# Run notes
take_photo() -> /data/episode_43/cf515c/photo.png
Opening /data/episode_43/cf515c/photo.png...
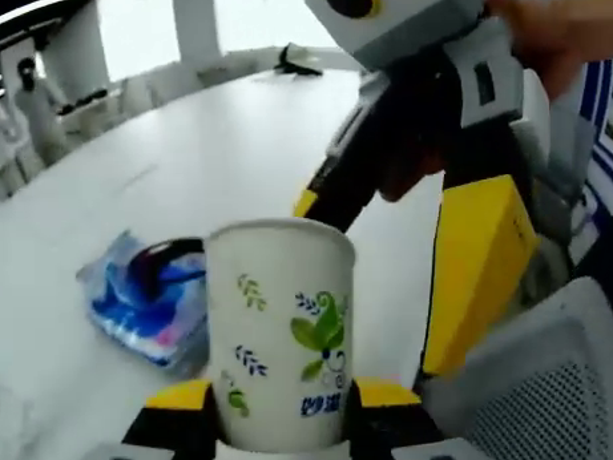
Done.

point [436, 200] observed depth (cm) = 41.4
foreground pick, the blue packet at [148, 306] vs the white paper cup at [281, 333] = white paper cup
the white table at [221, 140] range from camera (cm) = 63.1
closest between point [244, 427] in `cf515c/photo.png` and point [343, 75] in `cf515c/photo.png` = point [244, 427] in `cf515c/photo.png`
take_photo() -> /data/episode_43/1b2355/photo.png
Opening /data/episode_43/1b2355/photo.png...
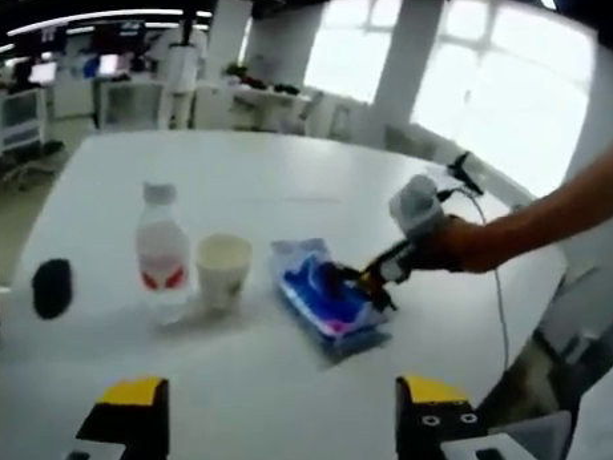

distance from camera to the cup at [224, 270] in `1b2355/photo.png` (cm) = 29.1
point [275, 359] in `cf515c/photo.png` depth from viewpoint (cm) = 7.9
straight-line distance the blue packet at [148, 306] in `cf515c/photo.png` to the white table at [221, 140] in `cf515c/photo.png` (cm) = 49.7
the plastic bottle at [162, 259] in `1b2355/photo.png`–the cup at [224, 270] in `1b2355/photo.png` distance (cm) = 7.1
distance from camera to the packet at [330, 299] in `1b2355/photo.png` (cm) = 37.5
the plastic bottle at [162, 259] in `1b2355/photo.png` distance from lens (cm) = 24.1
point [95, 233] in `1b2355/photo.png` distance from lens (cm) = 38.5
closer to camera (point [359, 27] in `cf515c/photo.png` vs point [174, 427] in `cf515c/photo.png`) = point [174, 427] in `cf515c/photo.png`
